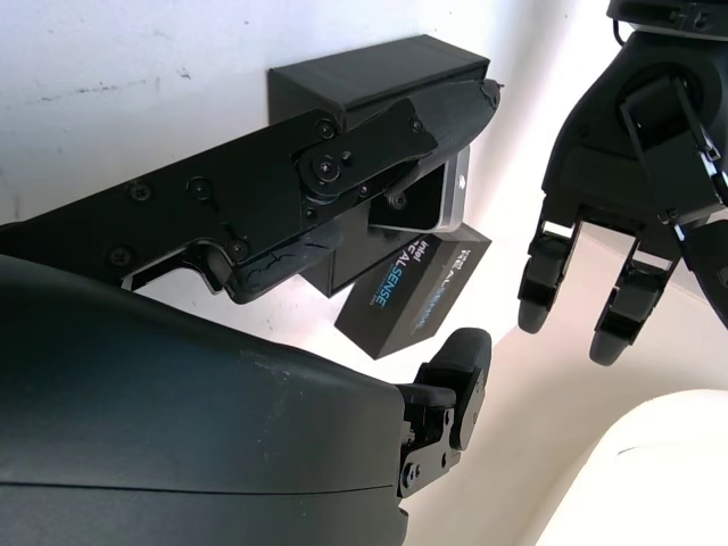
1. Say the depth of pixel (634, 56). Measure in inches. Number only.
7.6
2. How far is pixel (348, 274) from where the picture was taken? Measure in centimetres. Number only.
19.2
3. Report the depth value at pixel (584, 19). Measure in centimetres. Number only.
30.9
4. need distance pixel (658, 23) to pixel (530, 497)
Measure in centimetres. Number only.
92.1
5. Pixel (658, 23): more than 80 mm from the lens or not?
yes
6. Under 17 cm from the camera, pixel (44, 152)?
yes
